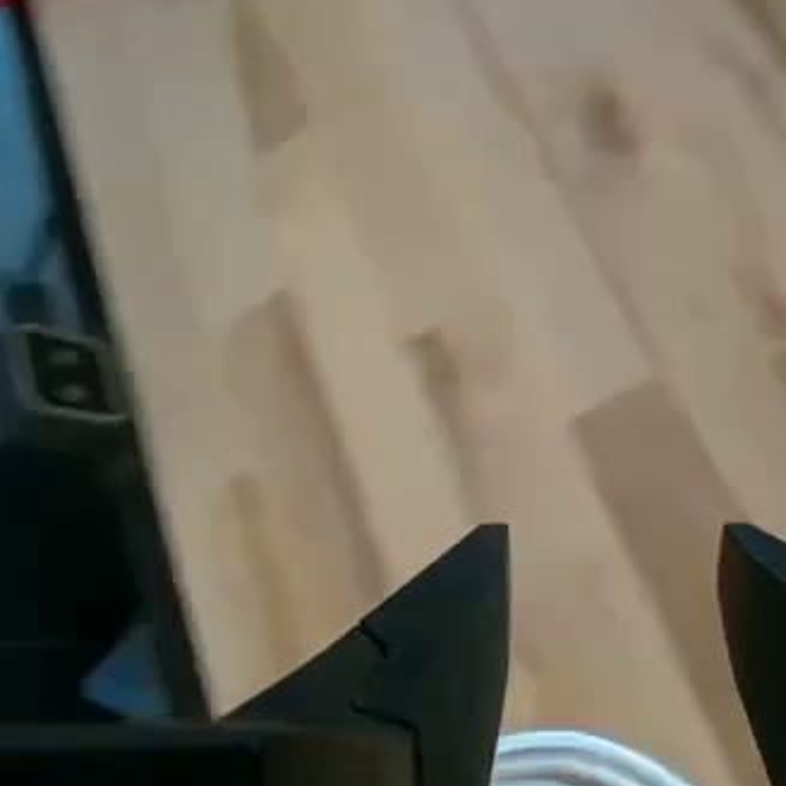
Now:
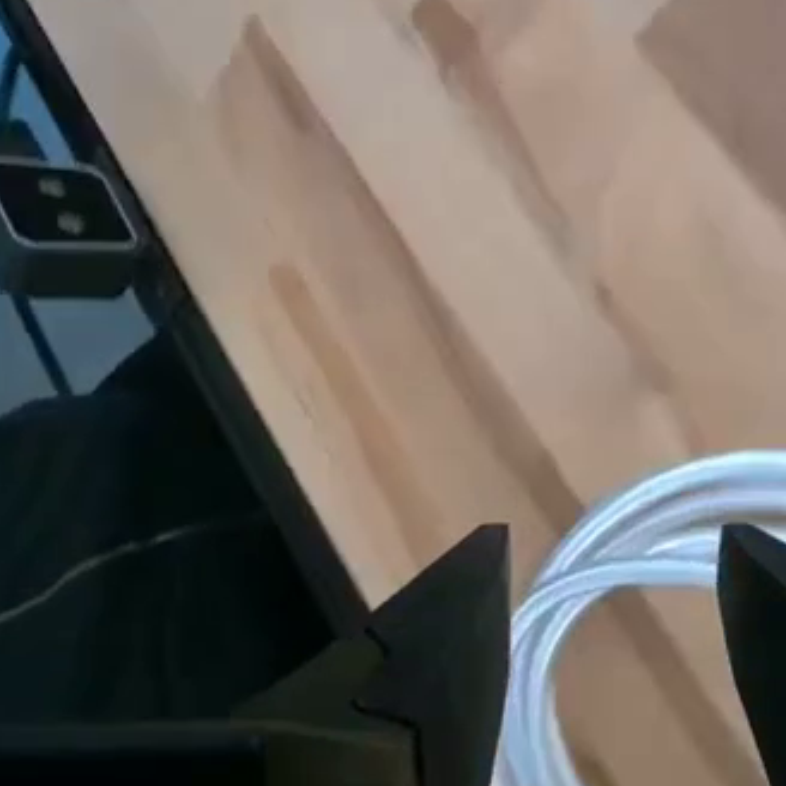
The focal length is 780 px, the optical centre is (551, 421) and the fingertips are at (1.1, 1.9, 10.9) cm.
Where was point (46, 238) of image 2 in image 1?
[50, 403]
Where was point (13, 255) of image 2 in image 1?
[17, 411]
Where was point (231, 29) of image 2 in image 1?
[261, 292]
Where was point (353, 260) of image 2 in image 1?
[310, 495]
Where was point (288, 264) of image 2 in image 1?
[250, 478]
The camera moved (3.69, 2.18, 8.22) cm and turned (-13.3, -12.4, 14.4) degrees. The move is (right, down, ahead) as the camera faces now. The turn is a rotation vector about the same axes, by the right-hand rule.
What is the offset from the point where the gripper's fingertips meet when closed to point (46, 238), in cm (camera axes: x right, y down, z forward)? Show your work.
Match in image 1: (50, 403)
Lens distortion: small
Without the rotation = (50, 403) rotated by (13.3, 12.4, -14.4) degrees = (245, 326)
Parallax in x = 245 - 46 = 199 px
Pixels from centre = 245 - 551 = -306 px
Depth = (focal length * move right - pixels from centre * move ahead) / parallax = (780 * 3.69 - (-306) * 8.22) / 199 = (2878.2 - (-2515.32)) / 199 = 5393.52 / 199 = 27.1 cm
Right of the camera ≈ -17.8 cm
Down from the camera ≈ -6.4 cm
Offset = (right, down, depth) - fingertips = (-17.8, -6.4, 27.1) - (1.1, 1.9, 10.9) = (-18.9, -8.3, 16.2) cm
Between the fingers? no
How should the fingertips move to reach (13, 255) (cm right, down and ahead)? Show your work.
Match in image 1: (17, 411)
Lens distortion: small
Without the rotation = (17, 411) rotated by (13.3, 12.4, -14.4) degrees = (222, 341)
Parallax in x = 222 - 13 = 209 px
Pixels from centre = 222 - 551 = -329 px
Depth = (focal length * move right - pixels from centre * move ahead) / parallax = (780 * 3.69 - (-329) * 8.22) / 209 = (2878.2 - (-2704.38)) / 209 = 5582.58 / 209 = 26.7 cm
Right of the camera ≈ -18.7 cm
Down from the camera ≈ -5.8 cm
Offset = (right, down, depth) - fingertips = (-18.7, -5.8, 26.7) - (1.1, 1.9, 10.9) = (-19.8, -7.7, 15.8) cm
Between the fingers? no
